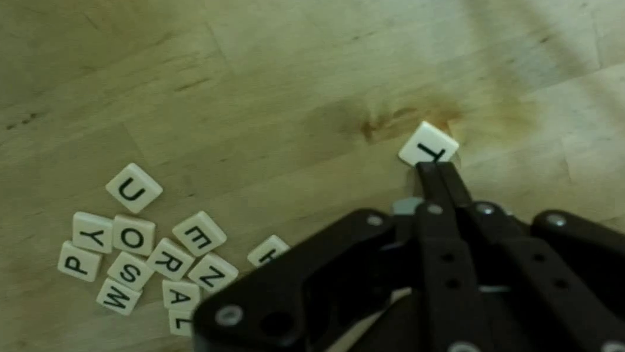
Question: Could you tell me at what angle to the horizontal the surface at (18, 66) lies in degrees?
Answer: 0

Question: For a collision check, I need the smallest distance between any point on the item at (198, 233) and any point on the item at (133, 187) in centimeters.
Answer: 1.6

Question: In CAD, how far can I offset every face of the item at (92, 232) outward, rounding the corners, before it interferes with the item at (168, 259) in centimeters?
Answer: 1.7

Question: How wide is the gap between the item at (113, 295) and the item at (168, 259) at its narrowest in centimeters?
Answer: 1.9

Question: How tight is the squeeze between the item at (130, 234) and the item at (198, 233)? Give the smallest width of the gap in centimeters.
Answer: 1.0

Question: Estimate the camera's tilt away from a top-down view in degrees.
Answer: 30

